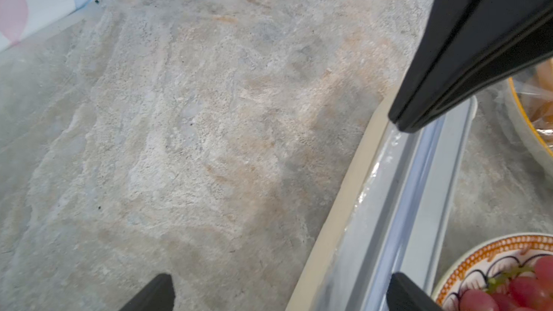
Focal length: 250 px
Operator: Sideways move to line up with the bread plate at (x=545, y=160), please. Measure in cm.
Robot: 20.7 cm right
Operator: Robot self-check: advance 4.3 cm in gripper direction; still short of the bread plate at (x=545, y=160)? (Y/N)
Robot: Y
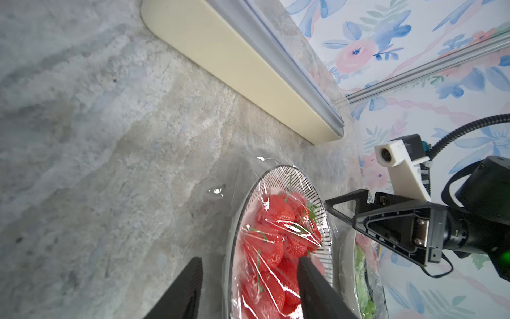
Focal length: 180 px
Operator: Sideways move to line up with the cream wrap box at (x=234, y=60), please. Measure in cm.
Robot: 1.6 cm left
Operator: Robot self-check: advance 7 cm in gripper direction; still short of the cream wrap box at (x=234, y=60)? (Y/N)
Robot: Y
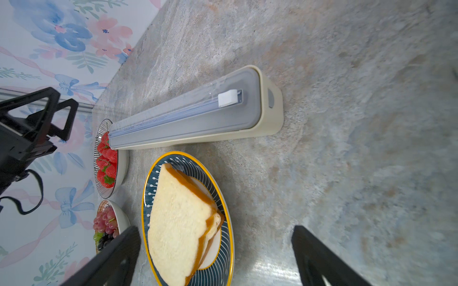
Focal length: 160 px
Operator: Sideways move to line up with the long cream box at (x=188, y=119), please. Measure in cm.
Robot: 3.9 cm left
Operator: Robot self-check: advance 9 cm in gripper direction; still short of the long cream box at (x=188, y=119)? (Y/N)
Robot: Y
